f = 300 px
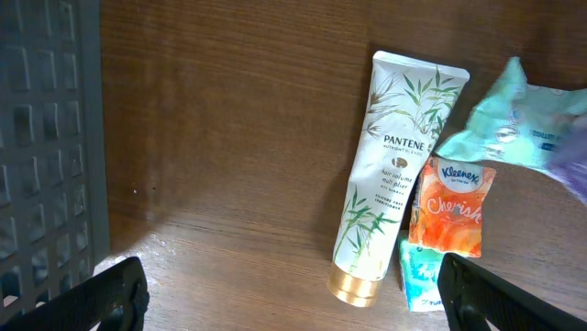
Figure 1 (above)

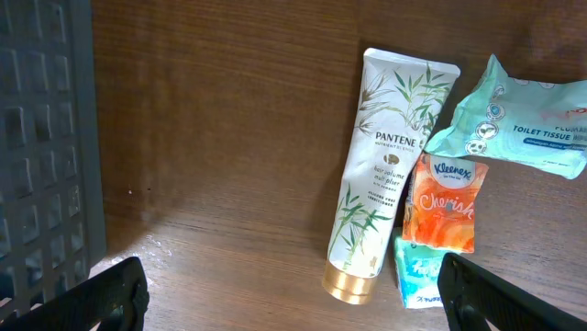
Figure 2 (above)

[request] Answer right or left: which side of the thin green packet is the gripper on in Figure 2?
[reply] Left.
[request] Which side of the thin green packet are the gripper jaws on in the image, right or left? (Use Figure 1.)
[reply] Left.
